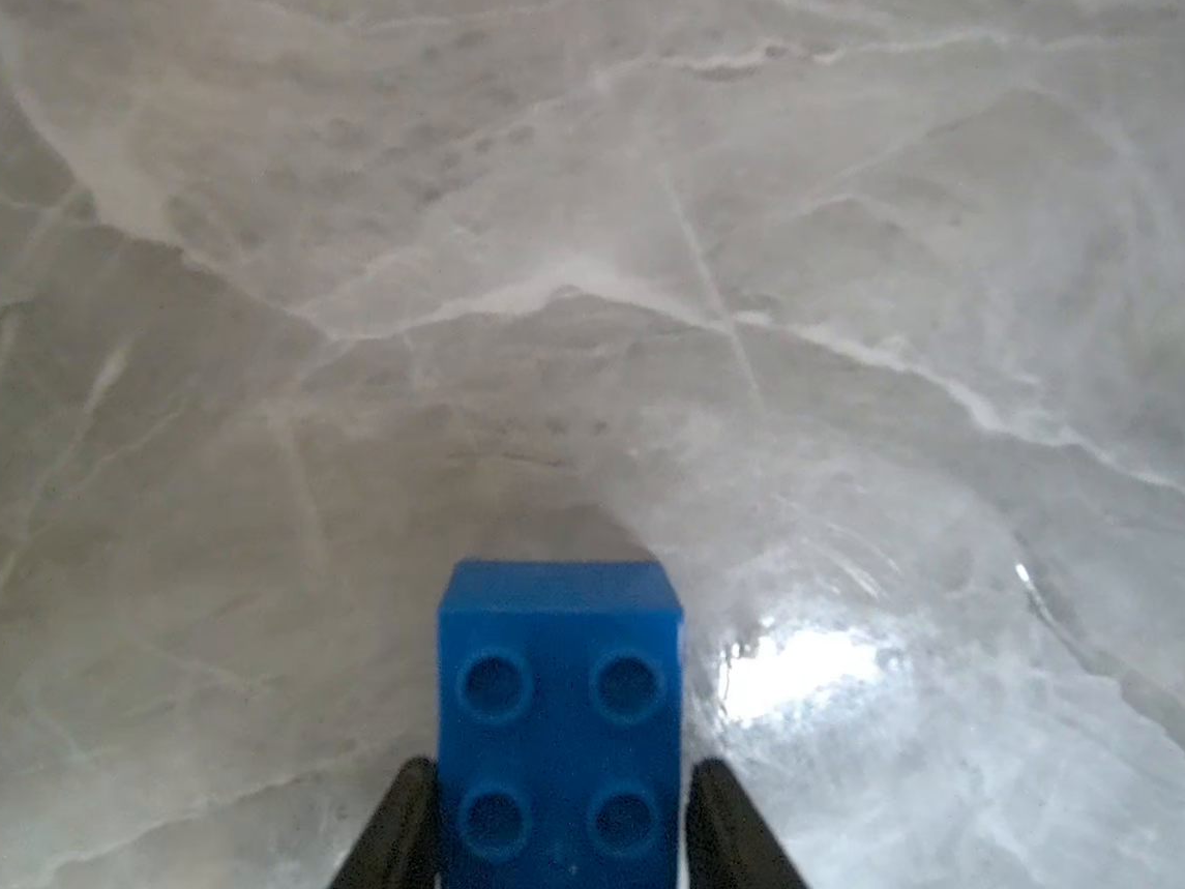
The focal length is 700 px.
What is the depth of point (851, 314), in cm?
10.5
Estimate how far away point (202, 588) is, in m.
0.107
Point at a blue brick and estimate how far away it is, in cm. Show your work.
Pixel: (561, 639)
Edges: (440, 799), (678, 799)
Apparent span = 678 - 440 = 238 px
Physical span ≈ 2.9 cm
Distance = focal length * physical span / apparent span = 700 * 2.9 / 238 = 8.5 cm
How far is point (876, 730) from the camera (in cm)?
11.0
